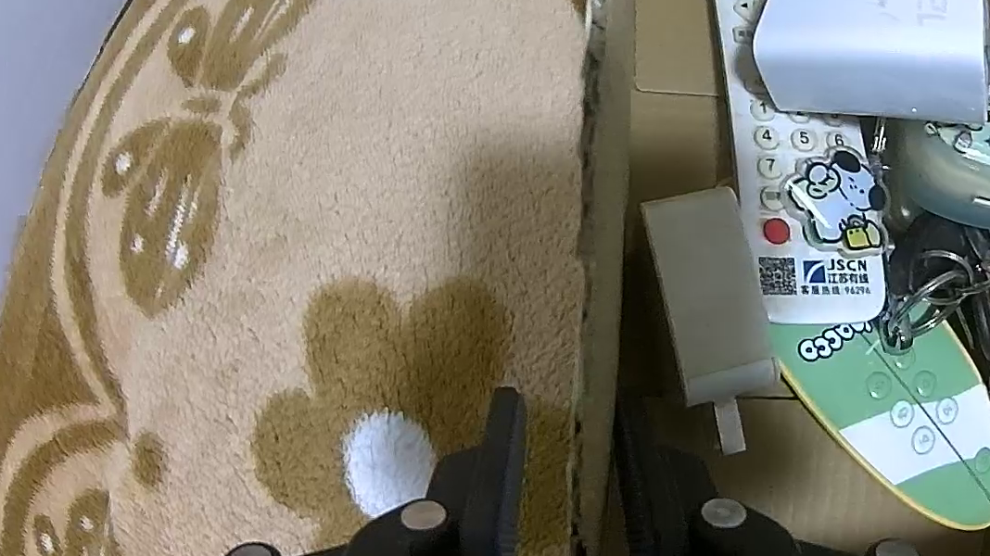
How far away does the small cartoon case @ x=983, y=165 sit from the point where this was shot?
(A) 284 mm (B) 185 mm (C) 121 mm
C
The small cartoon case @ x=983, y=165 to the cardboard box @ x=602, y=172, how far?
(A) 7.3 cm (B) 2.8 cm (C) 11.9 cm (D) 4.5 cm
C
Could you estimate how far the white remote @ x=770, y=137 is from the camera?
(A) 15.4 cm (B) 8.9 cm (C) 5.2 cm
A
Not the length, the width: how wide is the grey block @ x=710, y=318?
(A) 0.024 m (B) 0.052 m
A
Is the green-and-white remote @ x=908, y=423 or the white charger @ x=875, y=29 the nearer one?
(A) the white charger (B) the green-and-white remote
A
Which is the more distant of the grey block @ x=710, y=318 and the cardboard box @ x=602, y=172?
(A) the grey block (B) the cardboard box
A
